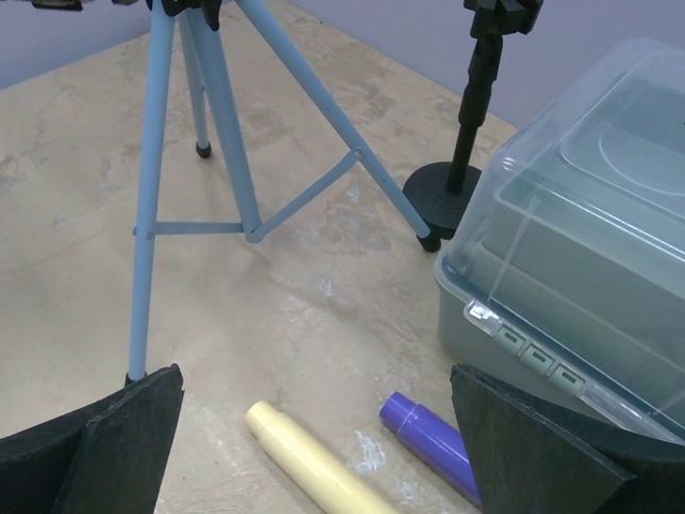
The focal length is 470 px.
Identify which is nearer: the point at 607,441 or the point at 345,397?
the point at 607,441

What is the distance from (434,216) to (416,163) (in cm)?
10.4

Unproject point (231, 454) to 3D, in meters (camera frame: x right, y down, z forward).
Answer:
(-0.088, 0.157, 0.363)

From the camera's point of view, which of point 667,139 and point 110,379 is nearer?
point 667,139

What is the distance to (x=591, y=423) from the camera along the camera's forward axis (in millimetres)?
92

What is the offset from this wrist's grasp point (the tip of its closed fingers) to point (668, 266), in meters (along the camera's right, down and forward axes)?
(0.162, -0.033, 0.078)

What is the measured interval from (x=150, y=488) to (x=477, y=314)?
0.790ft

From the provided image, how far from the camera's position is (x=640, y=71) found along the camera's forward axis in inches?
12.08

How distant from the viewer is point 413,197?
1.688ft

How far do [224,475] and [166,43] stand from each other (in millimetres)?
309

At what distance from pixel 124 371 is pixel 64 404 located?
0.06 m

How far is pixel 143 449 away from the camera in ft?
0.36

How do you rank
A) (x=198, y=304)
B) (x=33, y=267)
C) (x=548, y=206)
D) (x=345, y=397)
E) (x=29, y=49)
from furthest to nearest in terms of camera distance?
(x=29, y=49), (x=33, y=267), (x=198, y=304), (x=345, y=397), (x=548, y=206)

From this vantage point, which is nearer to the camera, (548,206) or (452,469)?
(548,206)

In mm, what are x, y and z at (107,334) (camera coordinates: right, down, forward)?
(-224, 74, 430)

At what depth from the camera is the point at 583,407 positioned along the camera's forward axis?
28.8 cm

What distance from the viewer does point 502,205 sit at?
0.27 metres

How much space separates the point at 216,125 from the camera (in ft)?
1.15

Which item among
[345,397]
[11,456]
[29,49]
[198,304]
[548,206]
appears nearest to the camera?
[11,456]

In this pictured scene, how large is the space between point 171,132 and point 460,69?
1.313 ft

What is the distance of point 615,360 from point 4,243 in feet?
1.93

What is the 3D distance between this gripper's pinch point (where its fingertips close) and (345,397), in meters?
0.26

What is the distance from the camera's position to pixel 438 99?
2.138 ft

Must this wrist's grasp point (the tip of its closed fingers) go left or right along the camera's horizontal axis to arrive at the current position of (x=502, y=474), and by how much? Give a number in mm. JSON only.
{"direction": "right", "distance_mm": 45}

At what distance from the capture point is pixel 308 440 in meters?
0.34

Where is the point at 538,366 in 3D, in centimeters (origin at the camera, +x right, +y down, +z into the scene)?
(12.1, 6.8, 28.9)

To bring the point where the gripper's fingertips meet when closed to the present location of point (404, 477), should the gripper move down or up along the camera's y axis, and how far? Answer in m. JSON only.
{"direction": "down", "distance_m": 0.130}
